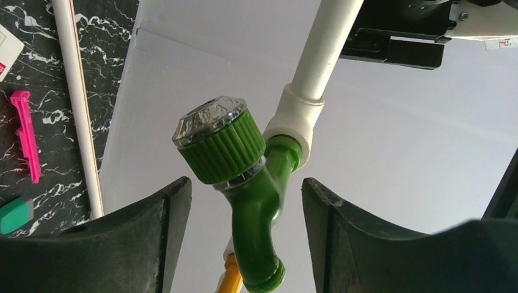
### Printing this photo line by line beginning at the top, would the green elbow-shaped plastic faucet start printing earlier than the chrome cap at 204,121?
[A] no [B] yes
A

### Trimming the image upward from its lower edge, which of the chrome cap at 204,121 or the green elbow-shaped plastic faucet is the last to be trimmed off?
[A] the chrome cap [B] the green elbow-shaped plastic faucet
A

